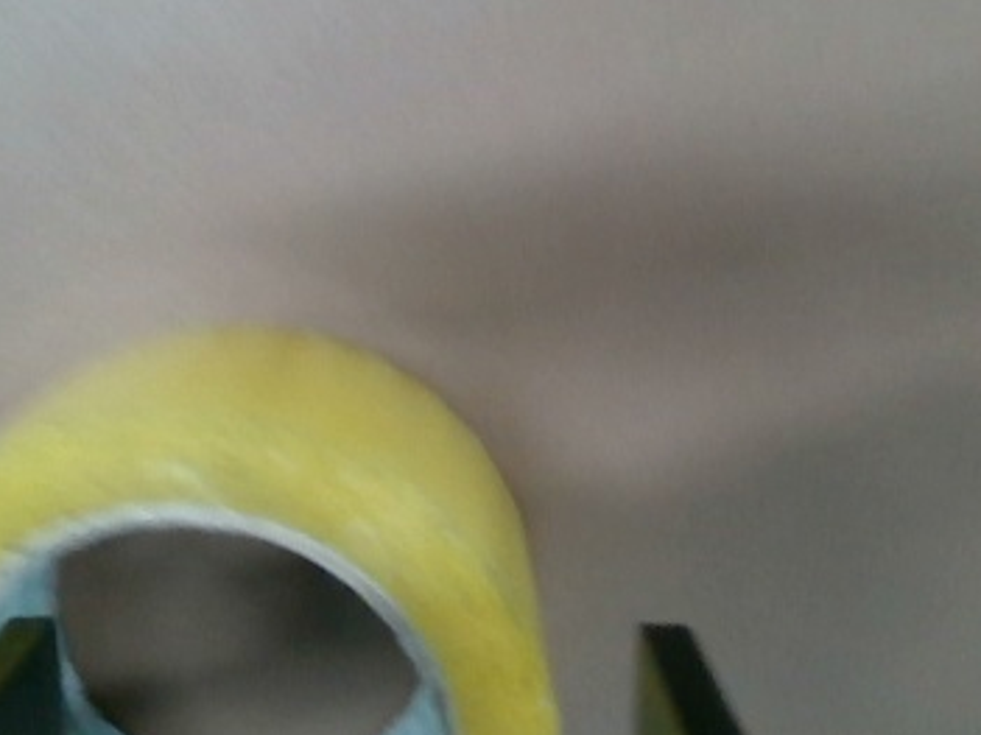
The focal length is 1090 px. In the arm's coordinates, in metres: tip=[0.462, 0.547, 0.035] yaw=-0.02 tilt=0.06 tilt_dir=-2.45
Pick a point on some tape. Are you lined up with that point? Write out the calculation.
Tape: at (233, 652)
Going straight down, the gripper lands at: (383, 537)
Gap right in the picture ≈ -0.030 m
Gap up in the picture ≈ -0.023 m
Picture right, in the arm's axes = (cos(yaw), sin(yaw)) = (cos(-0.02), sin(-0.02)) = (1.000, -0.020)
Picture up, in the arm's axes = (-sin(yaw), cos(yaw)) = (0.020, 1.000)
Move = gap right × picture right + gap up × picture up = -0.030 × (1.000, -0.020) + (-0.023) × (0.020, 1.000) = (-0.030, -0.022) m
Goal = tip + move = (0.462, 0.547) + (-0.030, -0.022) = (0.432, 0.525) m
Distance to move = √((-0.030)² + (-0.022)²) = 0.037 m
Lined up (within 0.02 m)? 0.037 ≥ 0.02, so no
